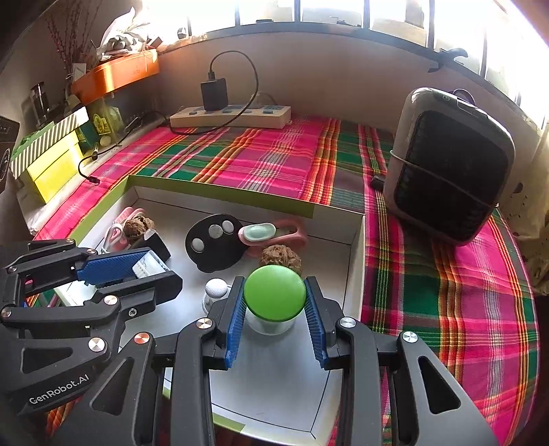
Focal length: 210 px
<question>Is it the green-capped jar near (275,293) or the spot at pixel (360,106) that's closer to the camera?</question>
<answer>green-capped jar near (275,293)</answer>
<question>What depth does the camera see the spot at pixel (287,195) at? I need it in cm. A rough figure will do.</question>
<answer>21</answer>
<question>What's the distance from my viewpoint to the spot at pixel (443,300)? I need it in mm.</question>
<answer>126</answer>
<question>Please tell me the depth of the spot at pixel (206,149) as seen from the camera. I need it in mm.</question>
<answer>296</answer>
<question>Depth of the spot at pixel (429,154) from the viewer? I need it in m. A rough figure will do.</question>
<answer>0.13</answer>
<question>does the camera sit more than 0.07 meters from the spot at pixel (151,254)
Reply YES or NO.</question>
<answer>YES</answer>
